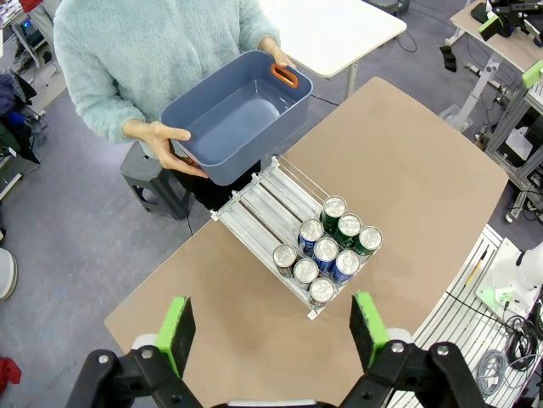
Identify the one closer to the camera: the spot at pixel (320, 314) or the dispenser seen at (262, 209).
The spot at pixel (320, 314) is the nearer one.
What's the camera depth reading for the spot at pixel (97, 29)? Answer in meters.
About 0.462 m from the camera.
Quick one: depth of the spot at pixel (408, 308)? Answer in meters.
Somewhere near 0.686 m.
